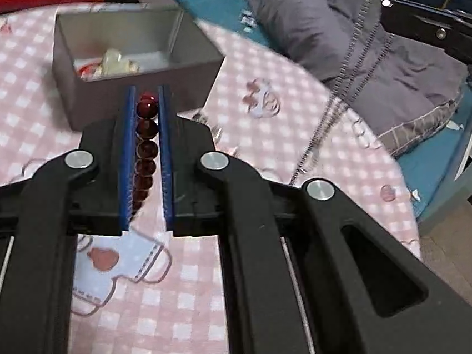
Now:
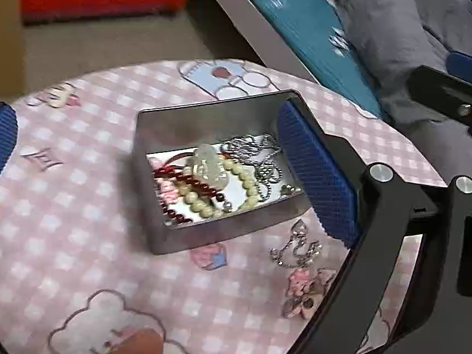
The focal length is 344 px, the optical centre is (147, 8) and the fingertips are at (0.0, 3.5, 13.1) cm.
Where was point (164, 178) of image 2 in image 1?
[80, 74]
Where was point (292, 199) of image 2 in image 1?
[190, 78]
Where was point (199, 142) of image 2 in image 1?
[108, 51]
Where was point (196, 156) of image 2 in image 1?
[106, 61]
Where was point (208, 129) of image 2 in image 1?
[115, 43]
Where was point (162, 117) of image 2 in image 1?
[75, 24]
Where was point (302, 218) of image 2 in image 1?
[201, 110]
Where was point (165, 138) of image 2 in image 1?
[79, 53]
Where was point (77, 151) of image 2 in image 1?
[9, 61]
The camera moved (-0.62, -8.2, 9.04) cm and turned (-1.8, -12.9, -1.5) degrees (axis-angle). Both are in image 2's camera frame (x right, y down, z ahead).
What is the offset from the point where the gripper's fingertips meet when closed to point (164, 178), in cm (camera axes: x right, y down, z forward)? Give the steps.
Same point in image 1: (80, 74)
Lens distortion: too large to triangulate
Estimated depth ~ 25.5 cm
Right of the camera ~ 1.4 cm
Down from the camera ~ 13.8 cm
From the fingertips = (right, down, depth) - fingertips = (1.4, 13.8, 25.5) - (0.0, 3.5, 13.1) = (1.4, 10.3, 12.4) cm
Between the fingers? no
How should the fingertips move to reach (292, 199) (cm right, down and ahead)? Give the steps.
Same point in image 1: (190, 78)
Lens distortion: too large to triangulate
Estimated depth ~ 19.1 cm
Right of the camera ~ 9.8 cm
Down from the camera ~ 12.9 cm
From the fingertips = (right, down, depth) - fingertips = (9.8, 12.9, 19.1) - (0.0, 3.5, 13.1) = (9.8, 9.4, 6.0) cm
Between the fingers? no
